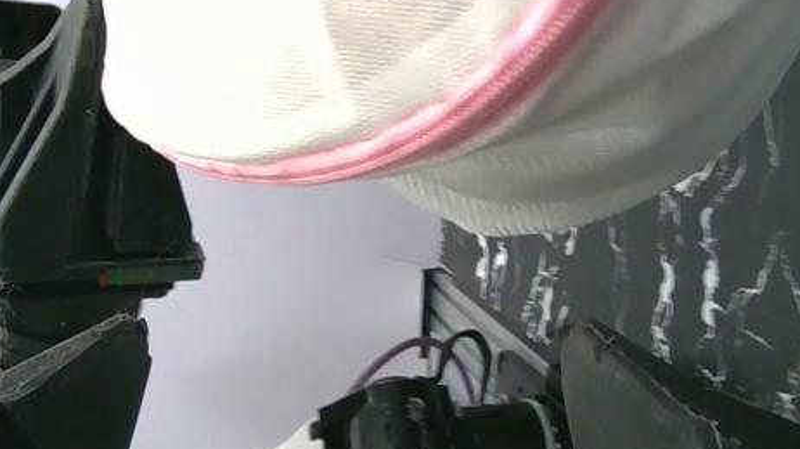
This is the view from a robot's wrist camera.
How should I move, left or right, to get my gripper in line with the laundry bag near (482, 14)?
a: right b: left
a
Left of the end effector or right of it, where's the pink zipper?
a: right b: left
a
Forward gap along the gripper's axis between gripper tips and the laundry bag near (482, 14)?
1.0 centimetres.
